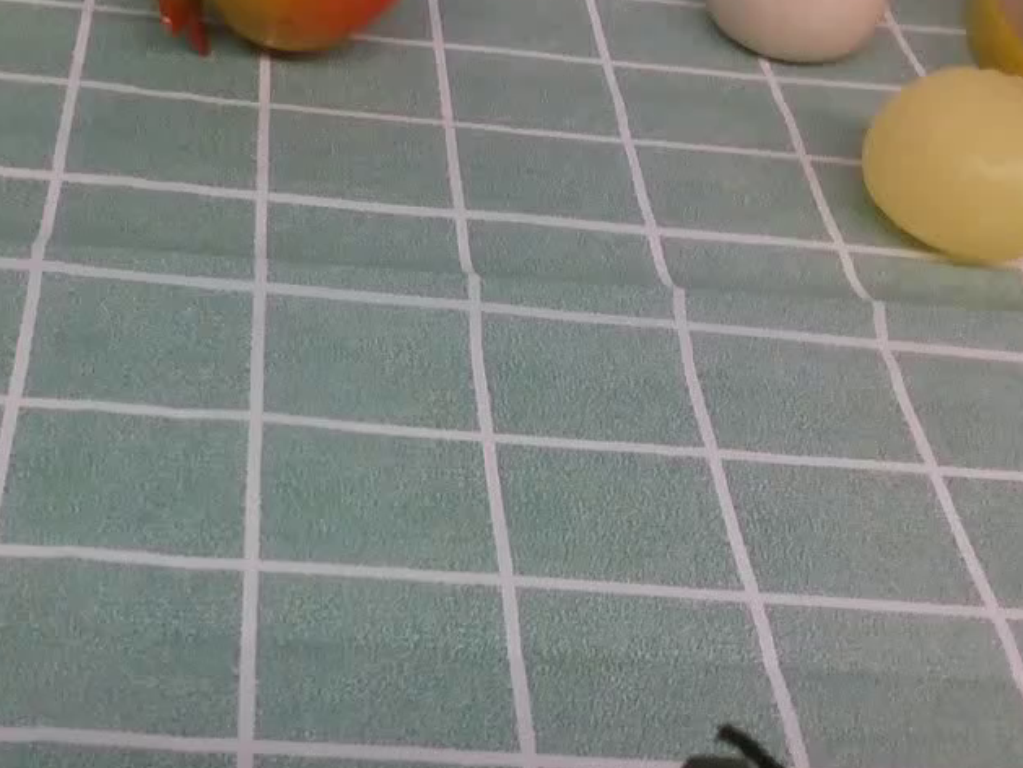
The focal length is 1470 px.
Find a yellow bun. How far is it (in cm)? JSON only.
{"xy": [978, 163], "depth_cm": 34.4}
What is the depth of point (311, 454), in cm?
28.6
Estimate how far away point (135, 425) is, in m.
0.284
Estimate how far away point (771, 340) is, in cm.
33.1
